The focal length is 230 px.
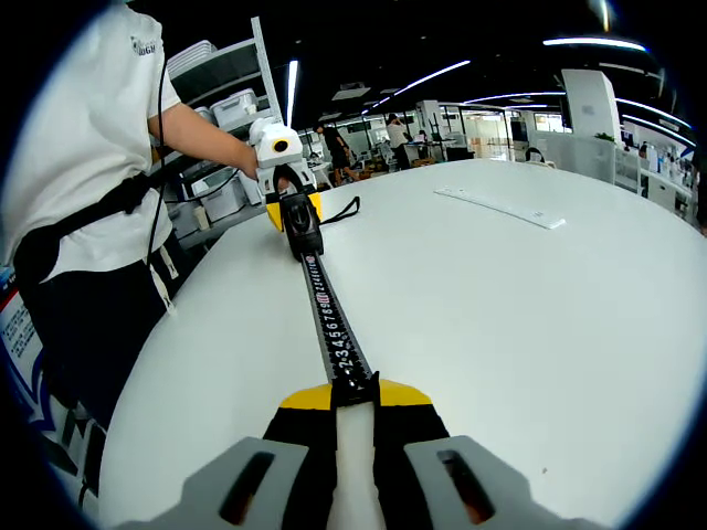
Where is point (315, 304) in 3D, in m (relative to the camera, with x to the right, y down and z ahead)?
(-0.037, 0.027, 0.198)

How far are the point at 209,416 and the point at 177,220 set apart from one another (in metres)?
1.745

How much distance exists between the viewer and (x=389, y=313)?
0.182 metres

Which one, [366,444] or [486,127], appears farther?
[486,127]

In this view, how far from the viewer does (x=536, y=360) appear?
0.105 m

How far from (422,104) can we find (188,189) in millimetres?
5556

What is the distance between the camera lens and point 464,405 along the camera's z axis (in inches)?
3.97

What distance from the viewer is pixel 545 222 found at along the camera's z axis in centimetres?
24.3

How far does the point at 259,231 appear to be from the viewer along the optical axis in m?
0.555

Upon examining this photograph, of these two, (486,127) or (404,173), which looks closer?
(404,173)

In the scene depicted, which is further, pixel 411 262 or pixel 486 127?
pixel 486 127

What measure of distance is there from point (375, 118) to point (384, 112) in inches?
13.37

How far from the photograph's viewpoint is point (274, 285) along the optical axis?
270 millimetres

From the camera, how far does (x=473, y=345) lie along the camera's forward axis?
13.4 cm

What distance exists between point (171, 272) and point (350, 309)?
1.124 ft

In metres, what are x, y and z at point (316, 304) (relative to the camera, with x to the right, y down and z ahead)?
(-0.036, 0.027, 0.197)

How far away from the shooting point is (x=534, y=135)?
12.002 ft
